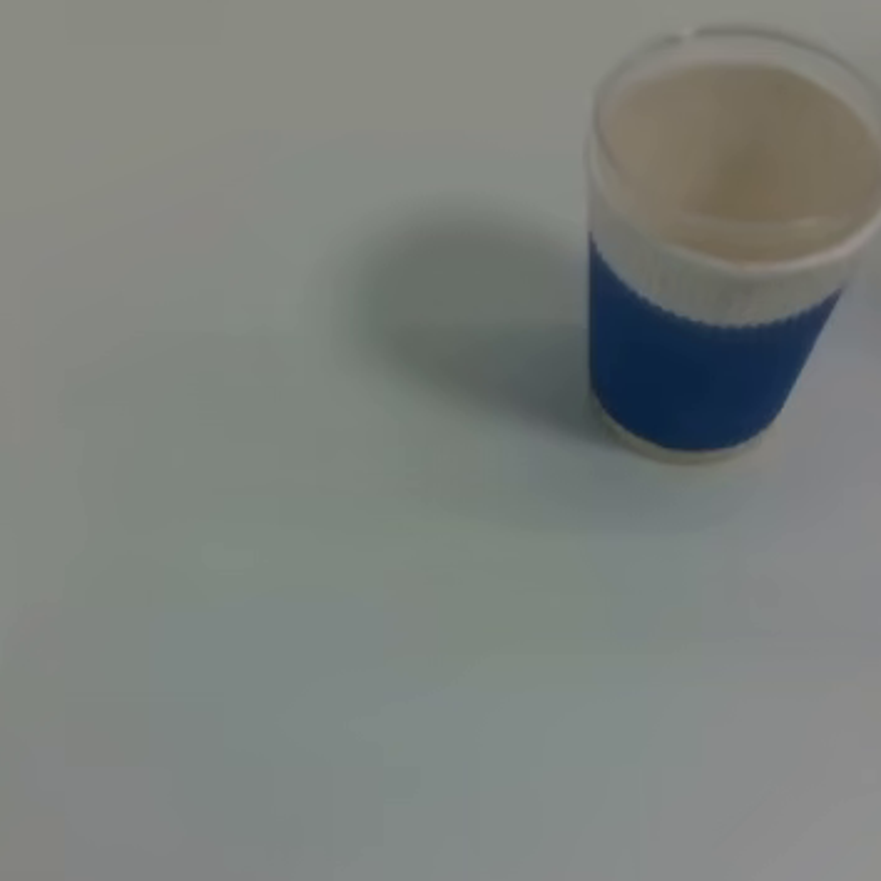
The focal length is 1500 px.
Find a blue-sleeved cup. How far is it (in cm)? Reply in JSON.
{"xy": [745, 145], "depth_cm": 35.5}
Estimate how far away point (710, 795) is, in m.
0.361
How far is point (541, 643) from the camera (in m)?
0.384
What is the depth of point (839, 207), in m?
0.346
